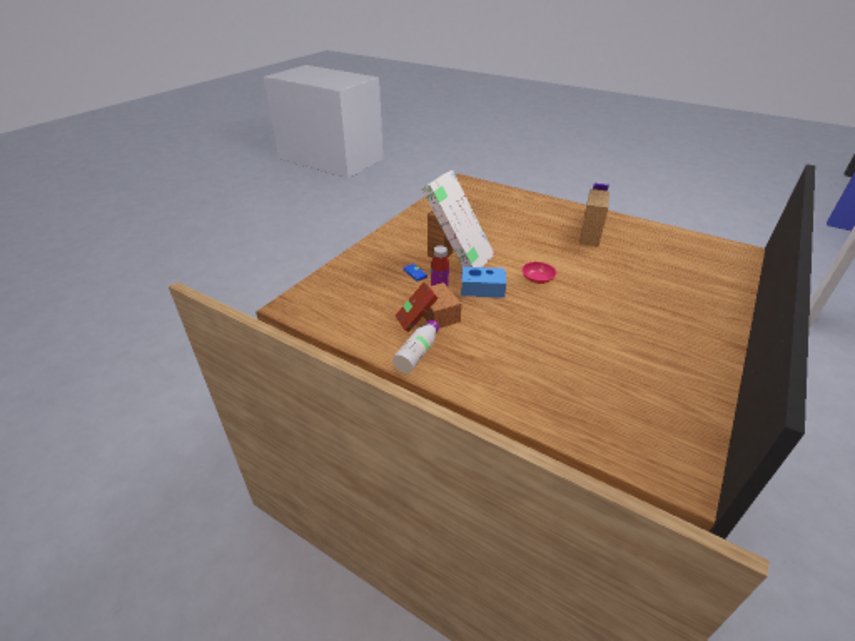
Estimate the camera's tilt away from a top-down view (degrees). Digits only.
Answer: 51
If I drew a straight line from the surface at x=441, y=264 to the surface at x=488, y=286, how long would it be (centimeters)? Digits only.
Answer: 12.6
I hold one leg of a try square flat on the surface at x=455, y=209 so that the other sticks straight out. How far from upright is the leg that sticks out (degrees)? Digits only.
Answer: 56
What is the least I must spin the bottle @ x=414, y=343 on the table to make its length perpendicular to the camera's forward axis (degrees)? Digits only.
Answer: 63
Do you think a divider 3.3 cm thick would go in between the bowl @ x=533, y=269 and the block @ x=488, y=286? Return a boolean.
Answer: True
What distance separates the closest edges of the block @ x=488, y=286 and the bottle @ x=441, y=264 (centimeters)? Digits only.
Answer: 3.2
